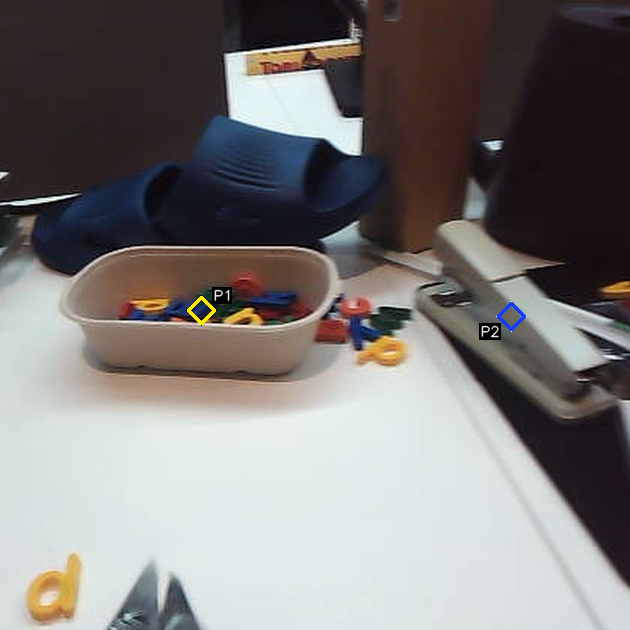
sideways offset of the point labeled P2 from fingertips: Right 18 centimeters.
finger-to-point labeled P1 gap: 42 centimeters.
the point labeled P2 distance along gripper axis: 30 centimeters.
